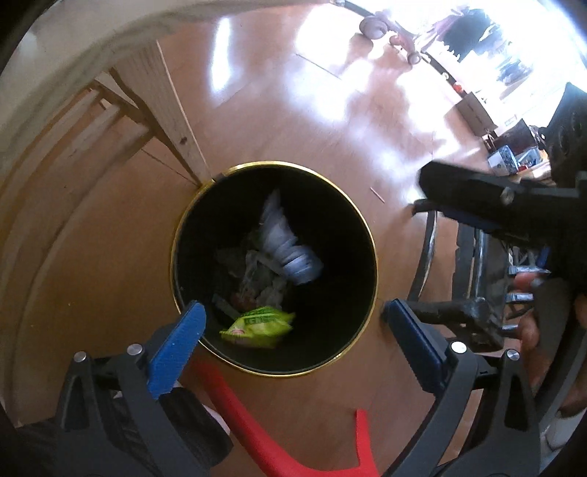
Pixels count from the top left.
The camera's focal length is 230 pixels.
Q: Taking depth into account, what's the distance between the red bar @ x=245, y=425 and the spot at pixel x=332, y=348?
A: 22.0 centimeters
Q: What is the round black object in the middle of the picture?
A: A trash bin
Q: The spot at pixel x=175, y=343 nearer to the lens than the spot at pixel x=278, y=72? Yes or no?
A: yes
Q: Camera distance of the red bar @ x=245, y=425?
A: 28.0 centimeters
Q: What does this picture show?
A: A gripper's wrist camera looks down into a round black bin holding a few bits of trash, on a shiny brown floor beside wooden furniture.
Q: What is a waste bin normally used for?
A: Holding trash
